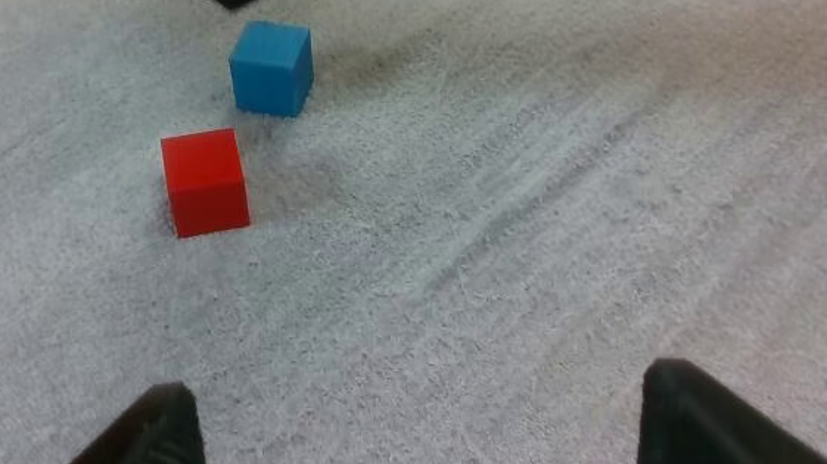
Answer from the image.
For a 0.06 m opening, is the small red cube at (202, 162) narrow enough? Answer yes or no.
yes
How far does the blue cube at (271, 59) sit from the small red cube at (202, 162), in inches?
3.3 in
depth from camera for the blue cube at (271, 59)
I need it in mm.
519 mm
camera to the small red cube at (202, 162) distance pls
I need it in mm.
468 mm
